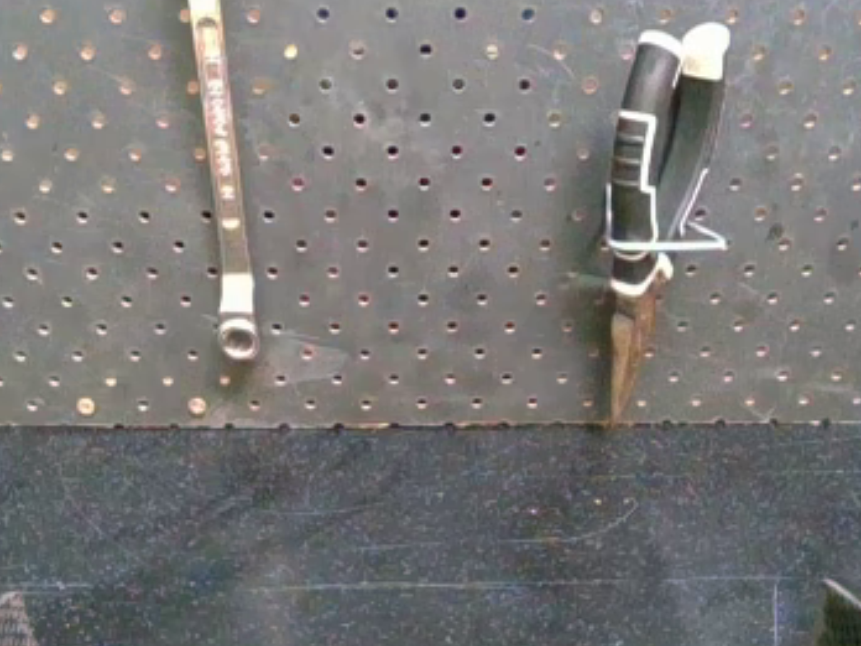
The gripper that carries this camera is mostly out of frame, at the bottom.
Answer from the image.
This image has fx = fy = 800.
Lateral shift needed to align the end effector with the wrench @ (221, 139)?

Left 8.6 centimeters

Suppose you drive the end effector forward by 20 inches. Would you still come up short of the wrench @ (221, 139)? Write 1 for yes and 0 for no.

0

